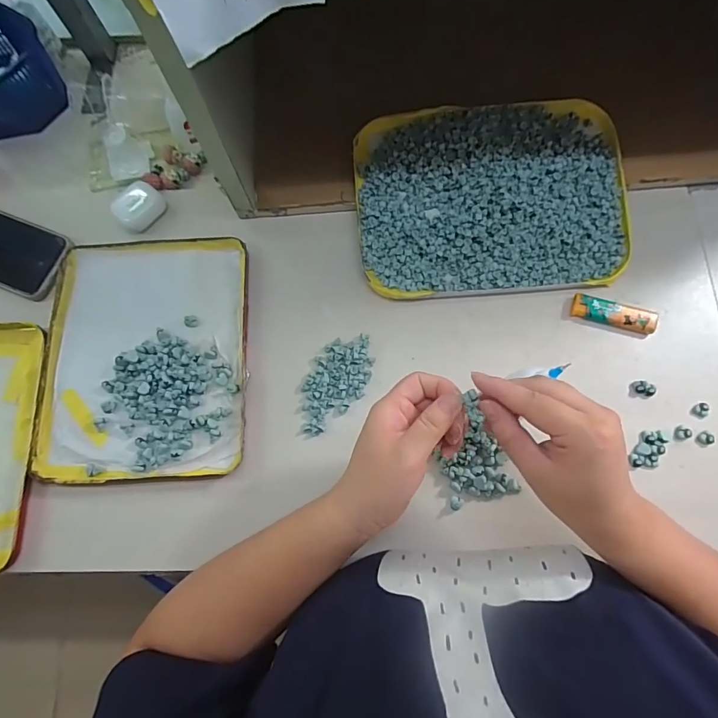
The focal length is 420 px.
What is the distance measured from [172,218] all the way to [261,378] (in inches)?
8.79

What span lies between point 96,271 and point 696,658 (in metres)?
0.572

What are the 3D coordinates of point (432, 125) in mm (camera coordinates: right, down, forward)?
(79, -251, 463)

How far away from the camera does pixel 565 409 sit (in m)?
0.254

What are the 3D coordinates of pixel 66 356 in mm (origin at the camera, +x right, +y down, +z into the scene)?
(-301, -3, 443)

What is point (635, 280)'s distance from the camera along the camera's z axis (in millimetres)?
430

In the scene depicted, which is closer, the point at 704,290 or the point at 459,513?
the point at 459,513

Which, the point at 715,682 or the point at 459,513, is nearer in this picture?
the point at 715,682

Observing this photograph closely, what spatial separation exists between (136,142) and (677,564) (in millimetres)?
657

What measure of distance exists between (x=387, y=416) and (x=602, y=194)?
1.136 feet

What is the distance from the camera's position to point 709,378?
40.2 cm

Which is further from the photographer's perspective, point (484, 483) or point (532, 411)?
point (484, 483)

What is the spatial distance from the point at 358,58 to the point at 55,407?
50.7cm

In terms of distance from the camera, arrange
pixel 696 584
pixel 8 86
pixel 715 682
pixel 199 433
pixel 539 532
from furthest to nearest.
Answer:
pixel 8 86, pixel 199 433, pixel 539 532, pixel 696 584, pixel 715 682

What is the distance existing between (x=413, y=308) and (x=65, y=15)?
540mm

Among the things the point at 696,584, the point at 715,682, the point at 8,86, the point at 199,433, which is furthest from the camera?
the point at 8,86

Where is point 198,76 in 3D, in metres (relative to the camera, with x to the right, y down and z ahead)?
(-0.119, -0.210, 0.324)

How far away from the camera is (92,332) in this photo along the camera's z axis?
1.448 feet

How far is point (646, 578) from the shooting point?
259mm

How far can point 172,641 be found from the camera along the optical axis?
0.322 m

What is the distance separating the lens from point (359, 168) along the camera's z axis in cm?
46.7

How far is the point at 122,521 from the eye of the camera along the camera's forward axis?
1.326 ft

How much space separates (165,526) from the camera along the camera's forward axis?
1.321 feet
